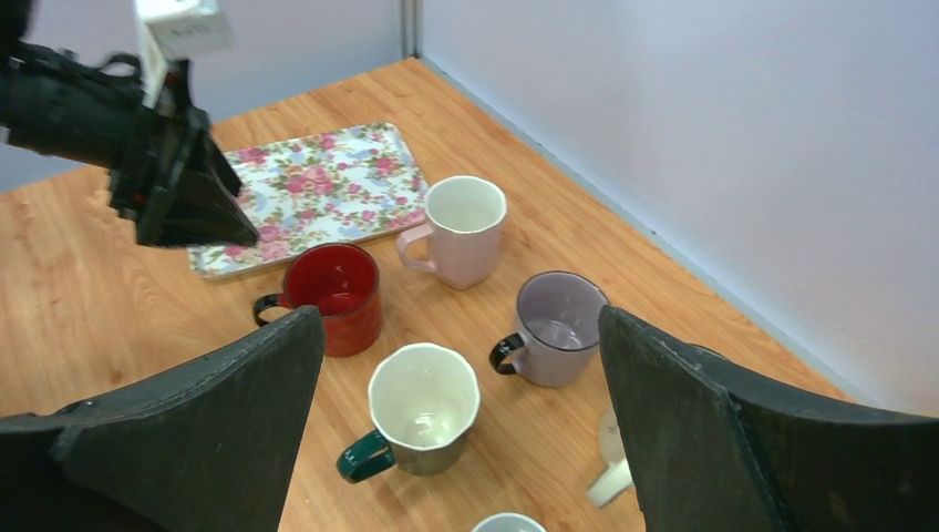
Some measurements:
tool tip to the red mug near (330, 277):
37.2 cm
